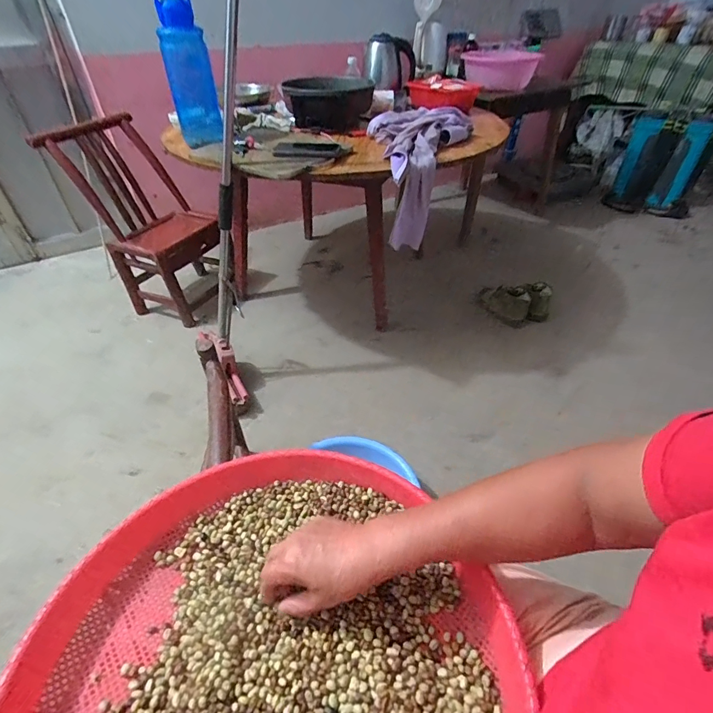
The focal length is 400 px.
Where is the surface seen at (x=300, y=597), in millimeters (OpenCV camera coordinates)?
(-57, 244, 403)

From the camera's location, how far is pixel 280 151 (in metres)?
1.00

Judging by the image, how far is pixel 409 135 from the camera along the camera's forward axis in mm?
1021

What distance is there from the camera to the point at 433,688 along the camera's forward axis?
1.256ft

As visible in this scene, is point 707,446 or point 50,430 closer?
point 707,446

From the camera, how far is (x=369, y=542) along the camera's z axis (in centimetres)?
39.0

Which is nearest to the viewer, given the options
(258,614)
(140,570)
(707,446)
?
(707,446)

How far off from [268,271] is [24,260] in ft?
3.71

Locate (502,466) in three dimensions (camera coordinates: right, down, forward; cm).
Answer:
(38.2, 28.9, 104.0)

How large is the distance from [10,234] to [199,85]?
4.666 feet

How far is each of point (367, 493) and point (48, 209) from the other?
2071 mm

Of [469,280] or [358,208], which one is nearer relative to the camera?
[469,280]

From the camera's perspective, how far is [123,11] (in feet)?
4.24

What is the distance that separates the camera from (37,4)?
133.6cm

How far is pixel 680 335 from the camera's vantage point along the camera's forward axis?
4.996 ft

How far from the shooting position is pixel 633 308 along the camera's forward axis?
5.124 feet

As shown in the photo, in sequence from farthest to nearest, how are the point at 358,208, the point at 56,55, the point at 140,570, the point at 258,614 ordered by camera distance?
the point at 358,208 > the point at 56,55 > the point at 140,570 > the point at 258,614

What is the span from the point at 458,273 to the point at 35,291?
5.819ft

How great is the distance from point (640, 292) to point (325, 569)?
172.1 cm

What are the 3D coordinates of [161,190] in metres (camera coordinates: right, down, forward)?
(-0.872, -0.742, 1.776)

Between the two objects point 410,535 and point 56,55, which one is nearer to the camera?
point 410,535

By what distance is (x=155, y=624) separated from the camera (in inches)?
17.07

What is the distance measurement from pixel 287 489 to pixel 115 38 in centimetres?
166.6
